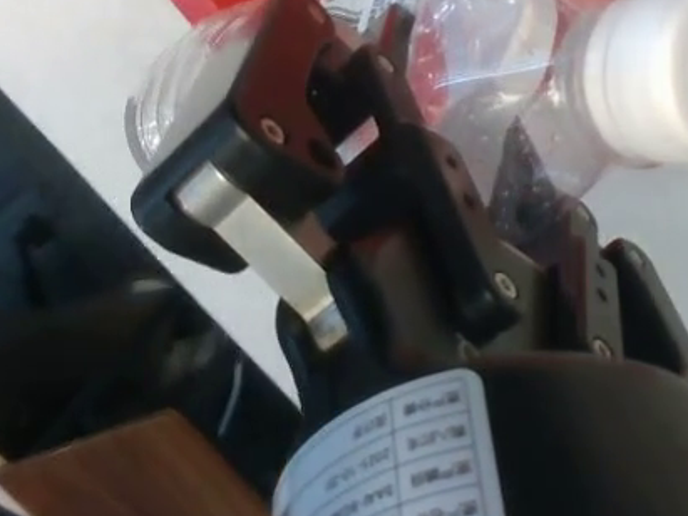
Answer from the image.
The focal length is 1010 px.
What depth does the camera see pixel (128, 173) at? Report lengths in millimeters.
664 millimeters
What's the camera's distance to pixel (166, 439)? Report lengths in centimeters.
94.3 centimeters
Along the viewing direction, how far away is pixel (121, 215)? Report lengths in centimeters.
69.8 centimeters
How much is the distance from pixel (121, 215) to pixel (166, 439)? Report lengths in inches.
12.4 inches
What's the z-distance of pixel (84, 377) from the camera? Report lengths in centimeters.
180.1 centimeters
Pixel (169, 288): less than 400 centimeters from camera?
yes
